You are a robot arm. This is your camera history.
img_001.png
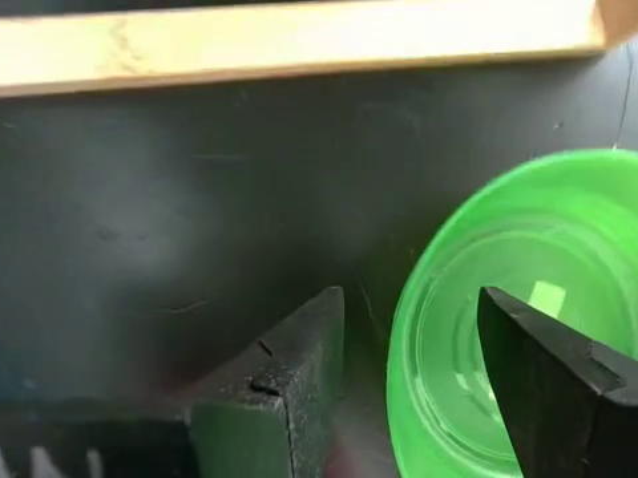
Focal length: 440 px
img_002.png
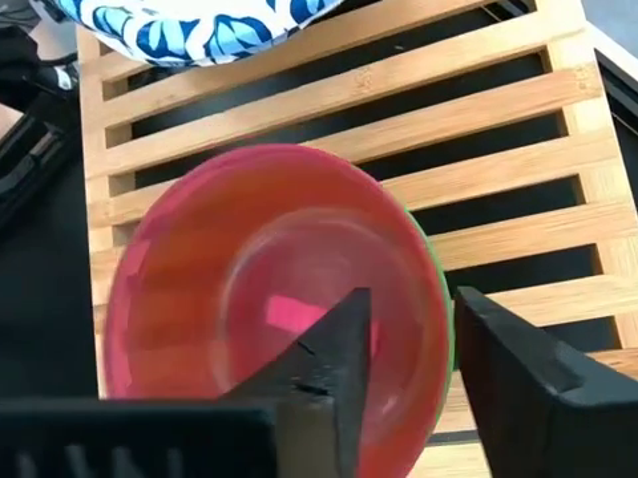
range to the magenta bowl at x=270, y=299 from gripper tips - 8 cm
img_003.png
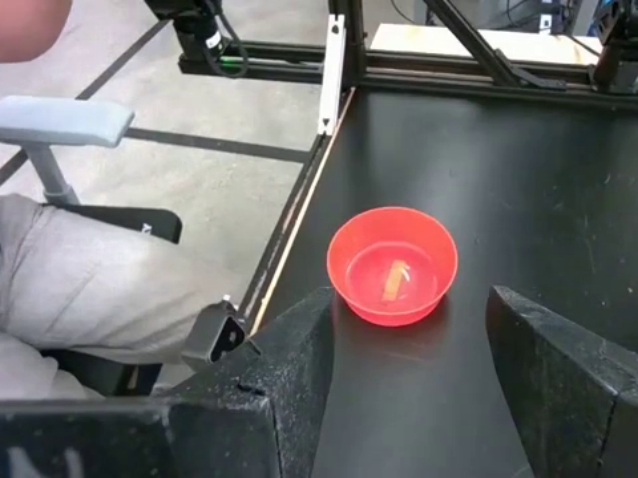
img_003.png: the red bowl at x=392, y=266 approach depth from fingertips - 31 cm
